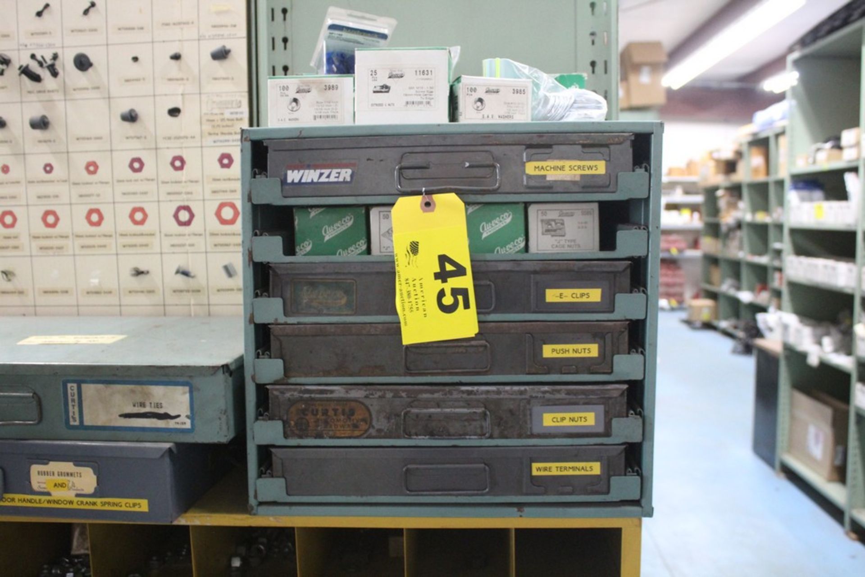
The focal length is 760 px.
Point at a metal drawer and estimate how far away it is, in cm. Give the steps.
Pixel: (449, 164)
Edges: (267, 167), (630, 159)
Span in pixels = sqrt((630 - 267)**2 + (167 - 159)**2) = 363 px
True span ~ 39.8 cm
Distance = focal length * true span / span in pixels = 760 * 39.8 / 363 = 83.3 cm
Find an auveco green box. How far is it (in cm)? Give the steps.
Pixel: (330, 231)
Edges: (294, 231), (366, 231)
Span in pixels = 366 - 294 = 72 px
True span ~ 8.2 cm
Distance = focal length * true span / span in pixels = 760 * 8.2 / 72 = 86.6 cm
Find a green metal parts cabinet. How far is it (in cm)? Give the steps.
Pixel: (450, 388)
Edges: (246, 337), (654, 323)
Span in pixels = sqrt((654 - 246)**2 + (337 - 323)**2) = 408 px
True span ~ 45.7 cm
Distance = focal length * true span / span in pixels = 760 * 45.7 / 408 = 85.1 cm
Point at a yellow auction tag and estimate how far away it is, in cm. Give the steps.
Pixel: (432, 269)
Edges: (425, 196), (439, 340)
Span in pixels = sqrt((439 - 425)**2 + (340 - 196)**2) = 145 px
True span ~ 15.7 cm
Distance = focal length * true span / span in pixels = 760 * 15.7 / 145 = 82.3 cm
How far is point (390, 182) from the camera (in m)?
0.830
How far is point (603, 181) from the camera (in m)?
0.824
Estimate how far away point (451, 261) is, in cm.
82.5
